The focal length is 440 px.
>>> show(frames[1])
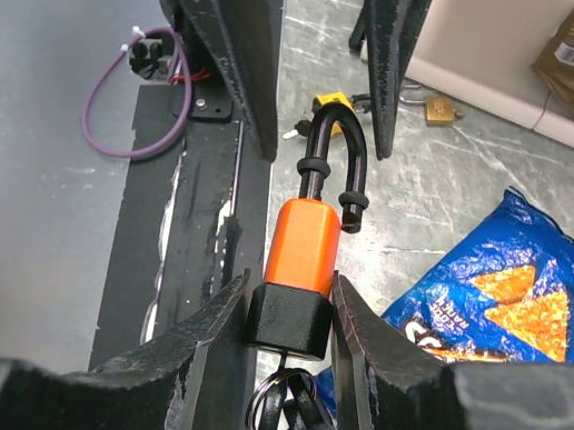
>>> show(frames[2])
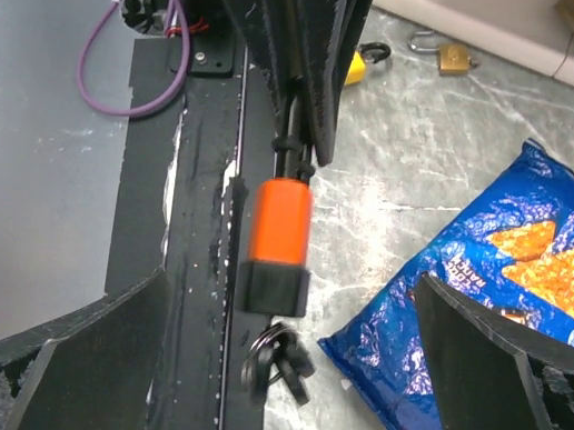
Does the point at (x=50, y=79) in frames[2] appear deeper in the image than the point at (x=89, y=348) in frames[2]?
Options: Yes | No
Yes
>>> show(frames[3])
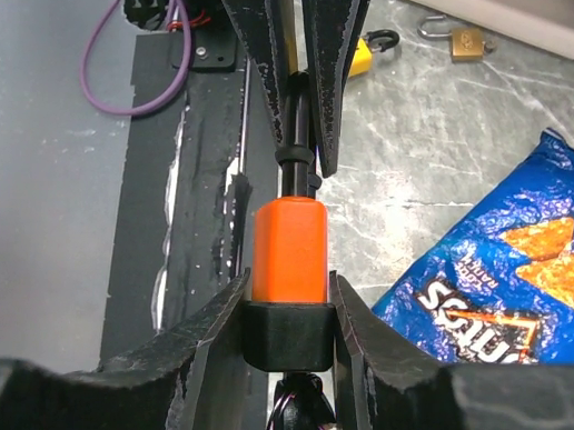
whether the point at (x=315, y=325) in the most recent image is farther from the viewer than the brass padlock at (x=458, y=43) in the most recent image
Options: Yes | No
No
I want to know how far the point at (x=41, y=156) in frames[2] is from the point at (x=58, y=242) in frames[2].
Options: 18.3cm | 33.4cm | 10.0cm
10.0cm
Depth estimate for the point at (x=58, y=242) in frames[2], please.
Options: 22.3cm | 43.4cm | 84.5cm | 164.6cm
43.4cm
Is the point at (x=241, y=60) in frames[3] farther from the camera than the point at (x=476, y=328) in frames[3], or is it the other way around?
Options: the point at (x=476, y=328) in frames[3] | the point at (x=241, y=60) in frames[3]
the point at (x=241, y=60) in frames[3]
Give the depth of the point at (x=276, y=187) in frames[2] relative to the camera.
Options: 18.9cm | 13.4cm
13.4cm
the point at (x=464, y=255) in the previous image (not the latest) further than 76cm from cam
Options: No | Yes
No
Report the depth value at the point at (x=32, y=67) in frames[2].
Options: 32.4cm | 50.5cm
50.5cm
